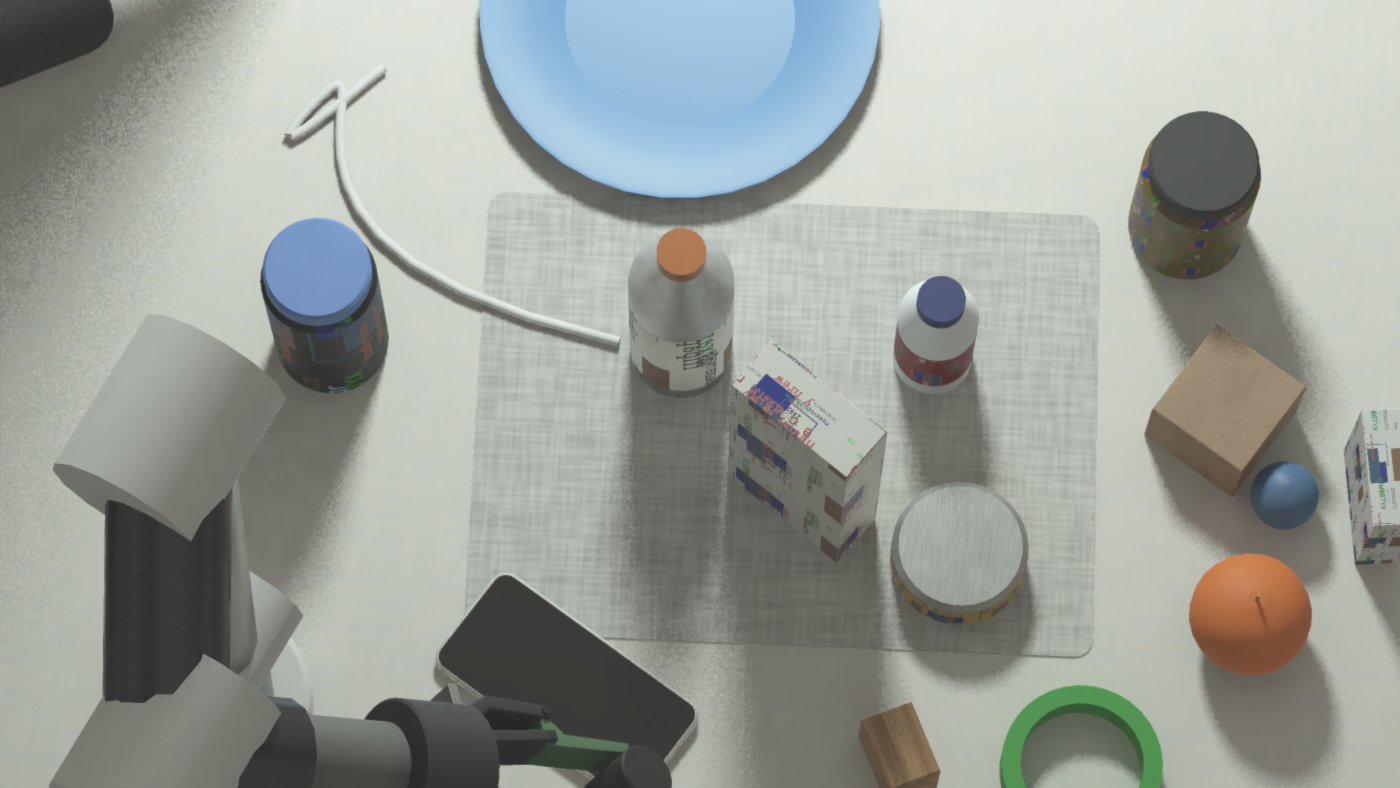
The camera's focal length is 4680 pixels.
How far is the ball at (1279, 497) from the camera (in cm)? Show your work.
True size ≈ 4.2 cm
Endpoints: (1254, 510), (1315, 480)
Size in pixels = sqrt((1315 - 1254)^2 + (510 - 480)^2) = 68 px
Distance from the camera = focal length * true size / size in pixels = 4680 * 4.2 / 68 = 289.1 cm
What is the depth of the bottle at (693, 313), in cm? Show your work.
True size ≈ 6.3 cm
Endpoints: (629, 313), (733, 313)
Size in pixels = 733 - 629 = 104 px
Distance from the camera = focal length * true size / size in pixels = 4680 * 6.3 / 104 = 283.5 cm
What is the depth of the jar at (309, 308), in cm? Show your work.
True size ≈ 6.9 cm
Endpoints: (269, 319), (380, 291)
Size in pixels = sqrt((380 - 269)^2 + (319 - 291)^2) = 114 px
Distance from the camera = focal length * true size / size in pixels = 4680 * 6.9 / 114 = 283.3 cm
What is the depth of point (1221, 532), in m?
2.94
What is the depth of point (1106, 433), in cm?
295.9
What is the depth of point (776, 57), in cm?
303.3
